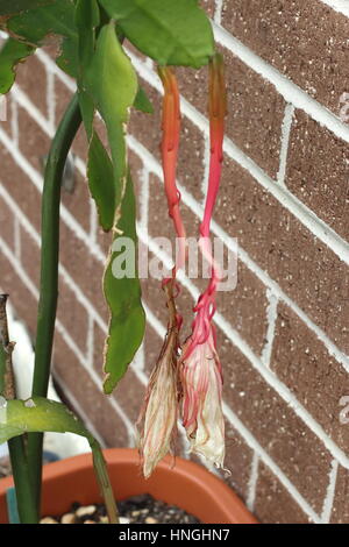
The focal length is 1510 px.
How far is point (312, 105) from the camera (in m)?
1.175
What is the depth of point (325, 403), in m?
1.276
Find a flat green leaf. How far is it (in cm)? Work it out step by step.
Location: (122, 299)
Endpoints: (108, 392), (129, 173)
Apparent size = √((129 − 108)² + (392 − 173)²) = 220 px
Real size ≈ 14.7 cm
Depth = focal length × real size ÷ apparent size = 1510 × 14.7 ÷ 220 = 100.9 cm
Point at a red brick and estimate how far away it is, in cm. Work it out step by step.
Location: (276, 425)
Endpoints: (218, 332), (325, 495)
Apparent size = √((325 − 218)² + (495 − 332)²) = 195 px
Real size ≈ 17.8 cm
Depth = focal length × real size ÷ apparent size = 1510 × 17.8 ÷ 195 = 137.8 cm
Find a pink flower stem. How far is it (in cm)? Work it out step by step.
Location: (212, 193)
Endpoints: (203, 342), (219, 54)
Apparent size = √((219 − 203)² + (342 − 54)²) = 288 px
Real size ≈ 18.2 cm
Depth = focal length × real size ÷ apparent size = 1510 × 18.2 ÷ 288 = 95.4 cm
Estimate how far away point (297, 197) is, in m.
1.229
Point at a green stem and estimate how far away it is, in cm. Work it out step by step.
Location: (49, 272)
Endpoints: (38, 506), (73, 98)
Apparent size = √((73 − 38)² + (506 − 98)²) = 409 px
Real size ≈ 31.4 cm
Depth = focal length × real size ÷ apparent size = 1510 × 31.4 ÷ 409 = 115.9 cm
